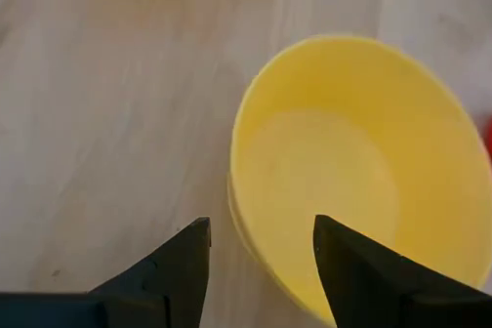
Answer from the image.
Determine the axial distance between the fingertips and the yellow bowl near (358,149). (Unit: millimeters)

Around 69 mm to go.

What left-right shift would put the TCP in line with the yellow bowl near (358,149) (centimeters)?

5.9 cm right to line up with the yellow bowl near (358,149).

